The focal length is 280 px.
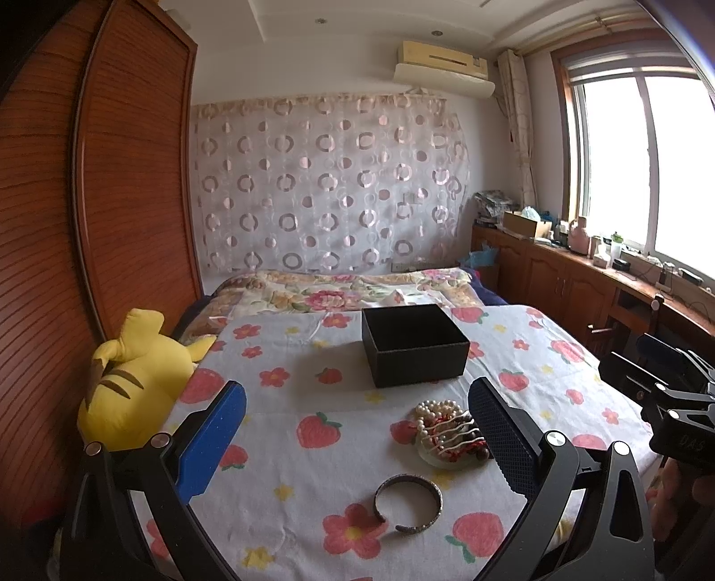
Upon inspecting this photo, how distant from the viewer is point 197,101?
1544mm

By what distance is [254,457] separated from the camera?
241 mm

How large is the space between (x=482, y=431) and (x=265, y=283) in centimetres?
138.6

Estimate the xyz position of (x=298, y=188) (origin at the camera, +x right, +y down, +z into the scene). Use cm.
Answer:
(-46.3, -91.1, 199.8)

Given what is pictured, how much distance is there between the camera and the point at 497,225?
1965 millimetres

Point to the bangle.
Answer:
(409, 504)

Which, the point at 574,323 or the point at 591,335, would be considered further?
the point at 574,323

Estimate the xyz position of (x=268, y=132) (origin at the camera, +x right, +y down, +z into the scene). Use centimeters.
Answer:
(-69.8, -134.8, 178.0)

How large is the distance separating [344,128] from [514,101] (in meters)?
1.488

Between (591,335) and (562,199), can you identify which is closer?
(591,335)

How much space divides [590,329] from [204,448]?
1248 mm

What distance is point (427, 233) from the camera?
2.247 meters

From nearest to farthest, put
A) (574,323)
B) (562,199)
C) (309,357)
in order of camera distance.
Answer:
(309,357) < (574,323) < (562,199)

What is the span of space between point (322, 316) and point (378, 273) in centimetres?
187.0

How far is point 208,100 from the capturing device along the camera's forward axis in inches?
61.56

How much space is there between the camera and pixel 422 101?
1792 millimetres

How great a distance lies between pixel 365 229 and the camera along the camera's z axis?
2204mm

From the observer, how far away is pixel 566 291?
1.272 metres
